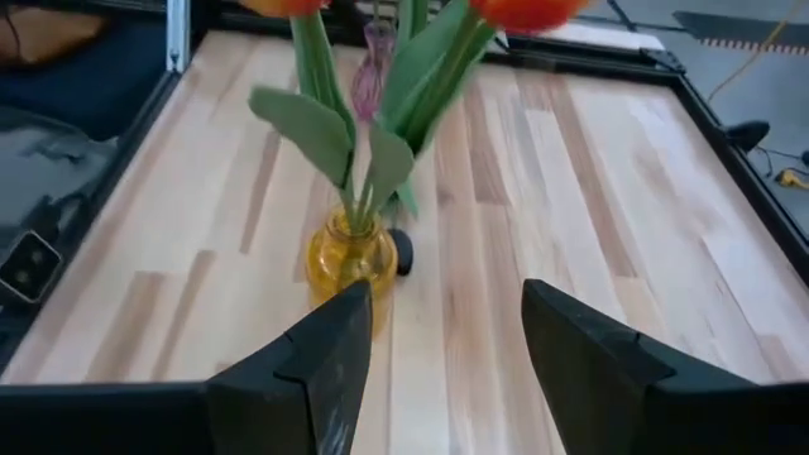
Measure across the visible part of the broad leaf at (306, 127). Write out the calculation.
True size: about 1.4 cm
Edge pixels: (294, 142), (325, 107)
Size in pixels = sqrt((325 - 294)^2 + (142 - 107)^2) = 47 px
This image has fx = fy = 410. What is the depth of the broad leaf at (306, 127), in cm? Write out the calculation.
Depth = focal length * true size / size in pixels = 410 * 1.4 / 47 = 12.2 cm
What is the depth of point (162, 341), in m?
0.315
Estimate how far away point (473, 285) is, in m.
0.385
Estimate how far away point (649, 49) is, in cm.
69.0
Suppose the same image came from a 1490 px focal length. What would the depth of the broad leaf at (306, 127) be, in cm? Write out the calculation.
Depth = focal length * true size / size in pixels = 1490 * 1.4 / 47 = 44.4 cm
